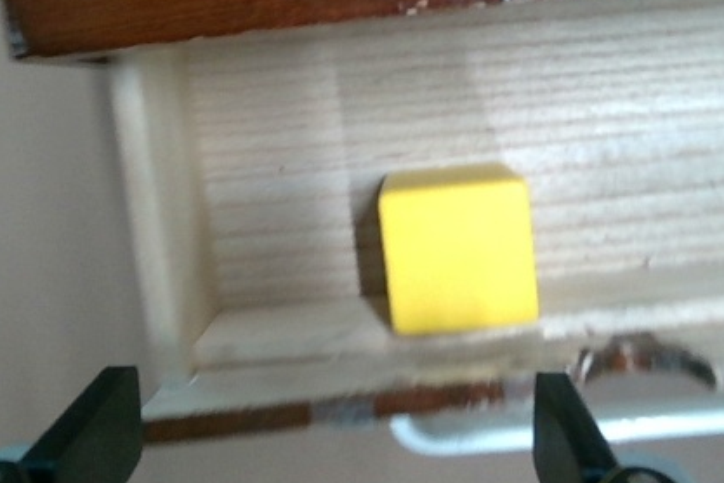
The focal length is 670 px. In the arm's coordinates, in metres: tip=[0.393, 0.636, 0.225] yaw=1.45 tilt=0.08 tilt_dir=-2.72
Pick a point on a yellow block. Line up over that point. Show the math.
Yellow block: at (455, 223)
Going straight down, the gripper lands at: (370, 275)
Offset right in the picture ≈ 0.032 m
Offset up in the picture ≈ 0.030 m
Picture right, in the arm's axes = (cos(yaw), sin(yaw)) = (cos(1.45), sin(1.45)) = (0.121, 0.993)
Picture up, in the arm's axes = (-sin(yaw), cos(yaw)) = (-0.993, 0.121)
Move = offset right × picture right + offset up × picture up = 0.032 × (0.121, 0.993) + 0.030 × (-0.993, 0.121) = (-0.026, 0.035) m
Target = tip + move = (0.393, 0.636) + (-0.026, 0.035) = (0.367, 0.671) m
Length of the move = √((-0.026)² + 0.035²) = 0.044 m
Lined up before moving (within 0.02 m)? 0.044 ≥ 0.02, so no
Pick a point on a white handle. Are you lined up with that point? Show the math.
White handle: at (490, 431)
Going straight down, the gripper lands at: (370, 275)
Offset right in the picture ≈ 0.047 m
Offset up in the picture ≈ -0.058 m
Picture right, in the arm's axes = (cos(yaw), sin(yaw)) = (cos(1.45), sin(1.45)) = (0.121, 0.993)
Picture up, in the arm's axes = (-sin(yaw), cos(yaw)) = (-0.993, 0.121)
Move = offset right × picture right + offset up × picture up = 0.047 × (0.121, 0.993) + (-0.058) × (-0.993, 0.121) = (0.063, 0.040) m
Target = tip + move = (0.393, 0.636) + (0.063, 0.040) = (0.456, 0.676) m
Length of the move = √(0.063² + 0.040²) = 0.075 m
Lined up (within 0.02 m)? 0.075 ≥ 0.02, so no
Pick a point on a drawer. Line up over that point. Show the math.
Drawer: at (721, 141)
Going straight down, the gripper lands at: (370, 275)
Offset right in the picture ≈ 0.142 m
Offset up in the picture ≈ 0.053 m
Picture right, in the arm's axes = (cos(yaw), sin(yaw)) = (cos(1.45), sin(1.45)) = (0.121, 0.993)
Picture up, in the arm's axes = (-sin(yaw), cos(yaw)) = (-0.993, 0.121)
Move = offset right × picture right + offset up × picture up = 0.142 × (0.121, 0.993) + 0.053 × (-0.993, 0.121) = (-0.035, 0.147) m
Target = tip + move = (0.393, 0.636) + (-0.035, 0.147) = (0.358, 0.783) m
Length of the move = √((-0.035)² + 0.147²) = 0.151 m
Lined up before moving (within 0.02 m)? 0.151 ≥ 0.02, so no
